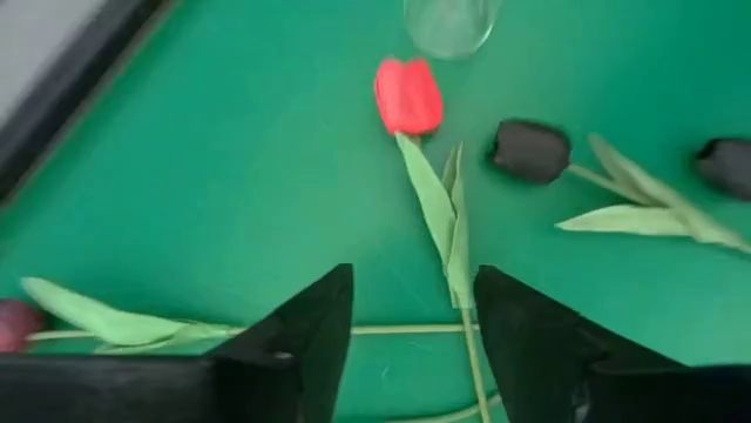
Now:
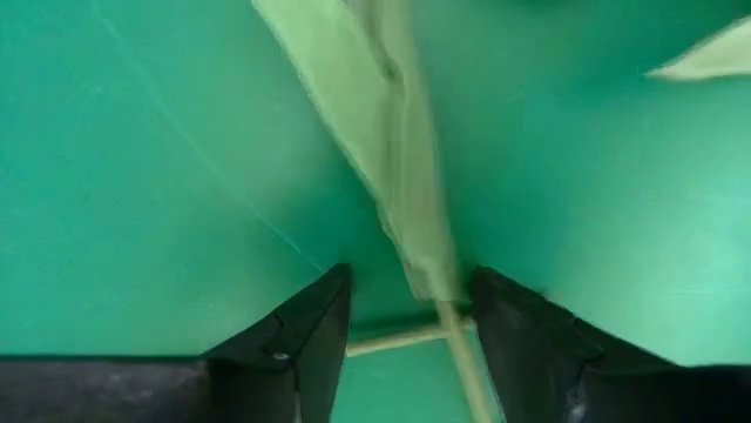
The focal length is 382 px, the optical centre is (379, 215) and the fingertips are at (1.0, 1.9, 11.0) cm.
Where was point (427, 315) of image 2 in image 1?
[457, 319]
